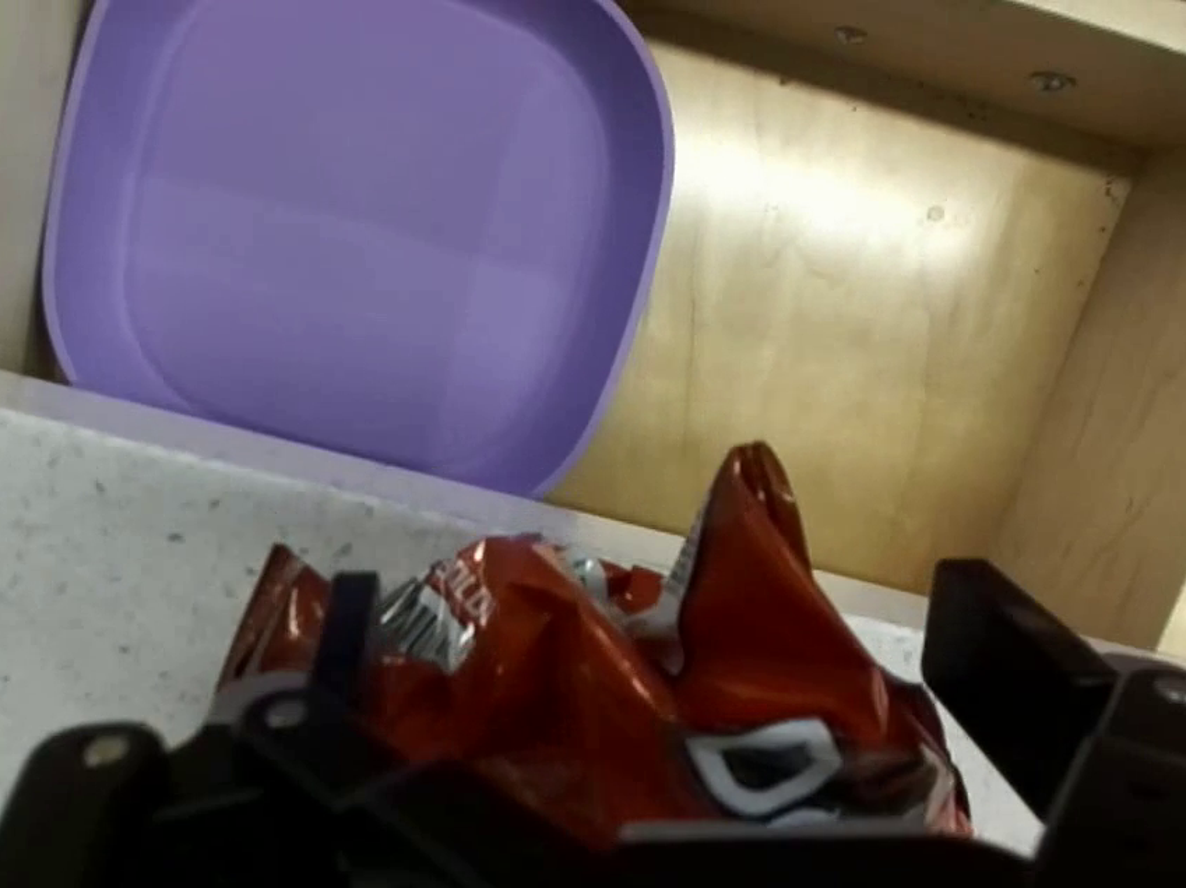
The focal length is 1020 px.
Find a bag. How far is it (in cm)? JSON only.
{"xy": [538, 669], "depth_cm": 15.9}
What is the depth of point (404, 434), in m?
0.35
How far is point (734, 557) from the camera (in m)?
0.15
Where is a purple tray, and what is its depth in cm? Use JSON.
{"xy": [384, 210], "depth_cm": 33.9}
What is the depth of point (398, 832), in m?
0.09
